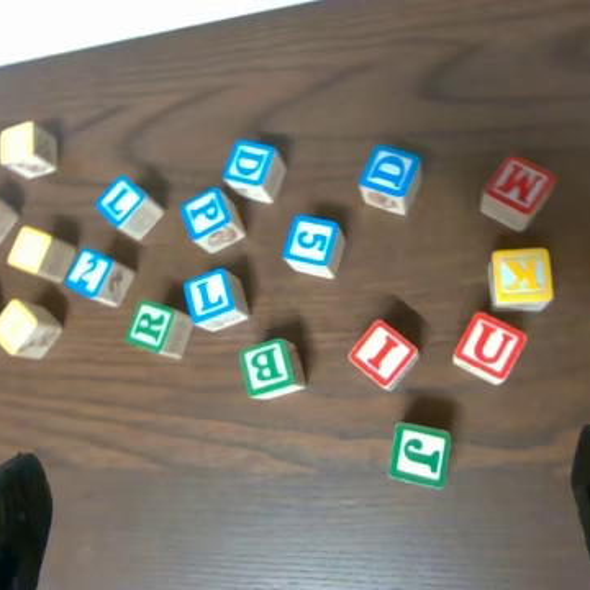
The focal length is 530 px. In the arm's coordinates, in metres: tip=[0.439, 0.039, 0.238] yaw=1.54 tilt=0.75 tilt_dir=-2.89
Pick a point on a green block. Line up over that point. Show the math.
Green block: at (422, 443)
Spot straight below the gripper: (391, 464)
Gap right in the picture ≈ 0.018 m
Gap up in the picture ≈ 0.012 m
Picture right, in the arm's axes = (cos(yaw), sin(yaw)) = (cos(1.54), sin(1.54)) = (0.031, 1.000)
Picture up, in the arm's axes = (-sin(yaw), cos(yaw)) = (-1.000, 0.031)
Move = gap right × picture right + gap up × picture up = 0.018 × (0.031, 1.000) + 0.012 × (-1.000, 0.031) = (-0.011, 0.018) m
Target = tip + move = (0.439, 0.039) + (-0.011, 0.018) = (0.428, 0.057) m
Length of the move = √((-0.011)² + 0.018²) = 0.021 m
Already lined up (within 0.02 m)? 0.021 ≥ 0.02, so no
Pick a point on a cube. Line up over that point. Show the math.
Cube: at (272, 371)
Spot straight below the gripper: (391, 464)
Gap right in the picture ≈ -0.069 m
Gap up in the picture ≈ 0.053 m
Picture right, in the arm's axes = (cos(yaw), sin(yaw)) = (cos(1.54), sin(1.54)) = (0.031, 1.000)
Picture up, in the arm's axes = (-sin(yaw), cos(yaw)) = (-1.000, 0.031)
Move = gap right × picture right + gap up × picture up = -0.069 × (0.031, 1.000) + 0.053 × (-1.000, 0.031) = (-0.055, -0.067) m
Target = tip + move = (0.439, 0.039) + (-0.055, -0.067) = (0.384, -0.028) m
Length of the move = √((-0.055)² + (-0.067)²) = 0.087 m
Already lined up (within 0.02 m)? 0.087 ≥ 0.02, so no
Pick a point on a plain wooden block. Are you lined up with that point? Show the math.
Plain wooden block: at (25, 330)
Spot straight below the gripper: (391, 464)
Gap right in the picture ≈ -0.253 m
Gap up in the picture ≈ 0.086 m
Picture right, in the arm's axes = (cos(yaw), sin(yaw)) = (cos(1.54), sin(1.54)) = (0.031, 1.000)
Picture up, in the arm's axes = (-sin(yaw), cos(yaw)) = (-1.000, 0.031)
Move = gap right × picture right + gap up × picture up = -0.253 × (0.031, 1.000) + 0.086 × (-1.000, 0.031) = (-0.094, -0.250) m
Target = tip + move = (0.439, 0.039) + (-0.094, -0.250) = (0.345, -0.211) m
Length of the move = √((-0.094)² + (-0.250)²) = 0.267 m
Lined up (within 0.02 m)? 0.267 ≥ 0.02, so no
